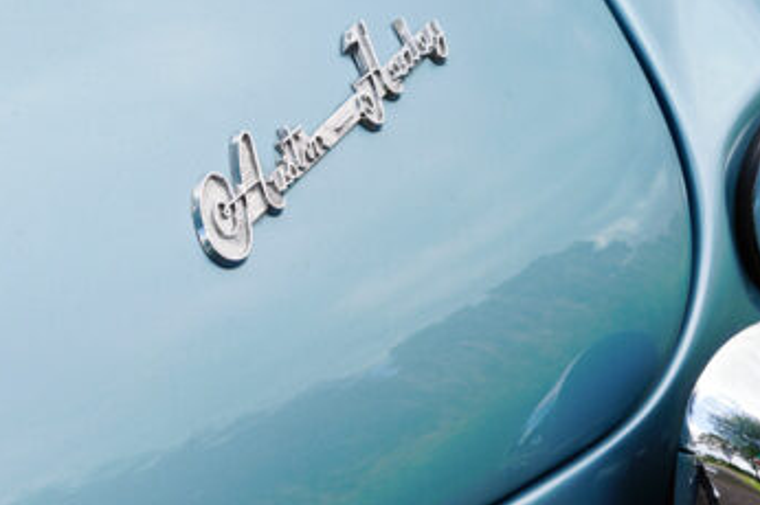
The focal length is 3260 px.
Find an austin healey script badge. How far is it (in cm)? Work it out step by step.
Location: (304, 148)
Edge pixels: (200, 240), (440, 25)
Apparent size = sqrt((440 - 200)^2 + (240 - 25)^2) = 322 px
Real size: about 12.0 cm
Depth = focal length * real size / apparent size = 3260 * 12.0 / 322 = 121.5 cm
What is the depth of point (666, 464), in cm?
132.2
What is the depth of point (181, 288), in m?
1.177
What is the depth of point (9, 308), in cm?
114.2
